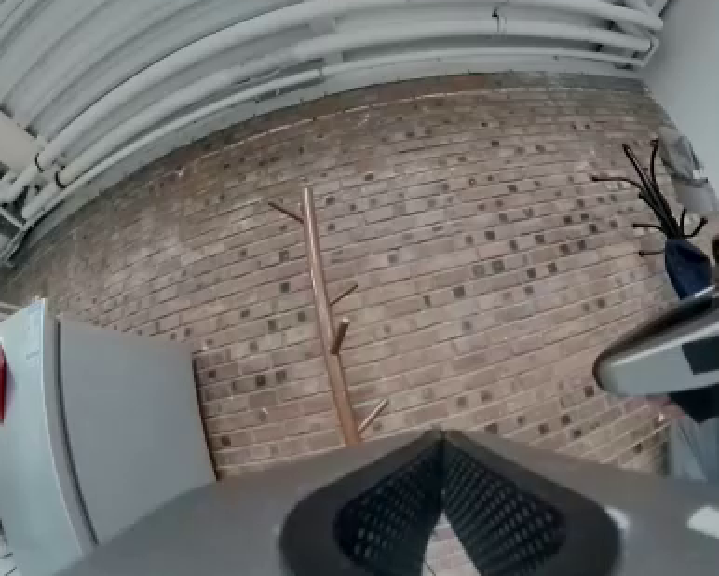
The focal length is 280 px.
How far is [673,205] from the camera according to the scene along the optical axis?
73.9cm

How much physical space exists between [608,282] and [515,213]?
1.482 ft

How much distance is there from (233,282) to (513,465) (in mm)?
1119

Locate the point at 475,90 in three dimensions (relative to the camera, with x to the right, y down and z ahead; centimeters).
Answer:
(49.9, -97.2, 111.7)

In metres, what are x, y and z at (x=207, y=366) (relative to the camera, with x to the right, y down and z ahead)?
(-0.558, 0.271, 0.998)

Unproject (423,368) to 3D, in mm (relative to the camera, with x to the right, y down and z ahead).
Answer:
(193, 253, 842)

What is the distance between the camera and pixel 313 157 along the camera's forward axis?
114.5 cm

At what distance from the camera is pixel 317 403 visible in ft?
2.909

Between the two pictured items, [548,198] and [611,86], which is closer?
[548,198]

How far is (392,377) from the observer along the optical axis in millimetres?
857

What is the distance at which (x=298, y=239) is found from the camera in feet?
3.439

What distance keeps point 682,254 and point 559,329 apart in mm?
493

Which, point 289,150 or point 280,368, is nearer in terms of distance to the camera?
point 280,368

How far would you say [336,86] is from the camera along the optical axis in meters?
1.249

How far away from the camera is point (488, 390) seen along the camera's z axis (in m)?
0.779

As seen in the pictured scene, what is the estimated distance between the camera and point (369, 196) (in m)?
1.039

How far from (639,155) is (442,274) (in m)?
1.249

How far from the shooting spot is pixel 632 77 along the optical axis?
101.1 centimetres

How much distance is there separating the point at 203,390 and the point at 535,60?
220.7cm

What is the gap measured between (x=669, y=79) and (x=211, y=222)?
262.8cm

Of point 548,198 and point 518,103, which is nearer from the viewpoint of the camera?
point 548,198
